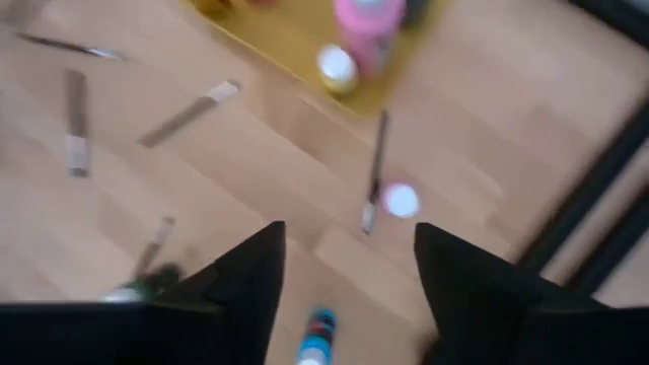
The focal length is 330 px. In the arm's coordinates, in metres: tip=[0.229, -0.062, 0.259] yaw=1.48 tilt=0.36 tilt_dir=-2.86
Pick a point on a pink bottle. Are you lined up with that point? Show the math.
Pink bottle: pixel (368, 16)
Spot straight below the gripper: (365, 190)
Error right in the image ≈ 0.004 m
Error up in the image ≈ 0.129 m
Image right, in the arm's axes = (cos(yaw), sin(yaw)) = (cos(1.48), sin(1.48)) = (0.091, 0.996)
Image up, in the arm's axes = (-sin(yaw), cos(yaw)) = (-0.996, 0.091)
Move = error right × image right + error up × image up = 0.004 × (0.091, 0.996) + 0.129 × (-0.996, 0.091) = (-0.128, 0.016) m
Goal = tip + move = (0.229, -0.062) + (-0.128, 0.016) = (0.101, -0.046) m
Length of the move = √((-0.128)² + 0.016²) = 0.129 m
Lined up (within 0.02 m)? 0.129 ≥ 0.02, so no
